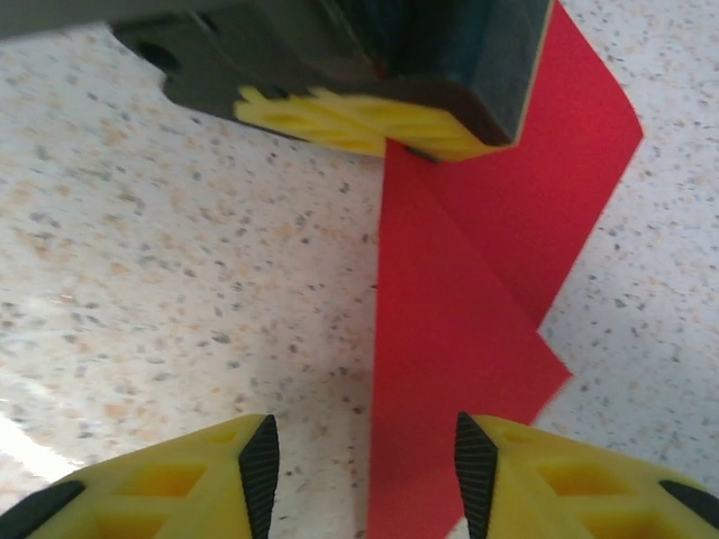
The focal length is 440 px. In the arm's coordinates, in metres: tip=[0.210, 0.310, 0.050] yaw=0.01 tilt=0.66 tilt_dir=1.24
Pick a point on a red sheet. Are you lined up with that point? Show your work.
Red sheet: pixel (483, 236)
Going straight down, the gripper lands at: (333, 410)
Offset right in the image ≈ 0.051 m
Offset up in the image ≈ 0.055 m
Image right, in the arm's axes = (cos(yaw), sin(yaw)) = (cos(0.01), sin(0.01)) = (1.000, 0.010)
Image up, in the arm's axes = (-sin(yaw), cos(yaw)) = (-0.010, 1.000)
Move = offset right × image right + offset up × image up = 0.051 × (1.000, 0.010) + 0.055 × (-0.010, 1.000) = (0.050, 0.056) m
New position = tip + move = (0.210, 0.310) + (0.050, 0.056) = (0.260, 0.366) m
Distance to move = √(0.050² + 0.056²) = 0.075 m
Lined up (within 0.02 m)? 0.075 ≥ 0.02, so no
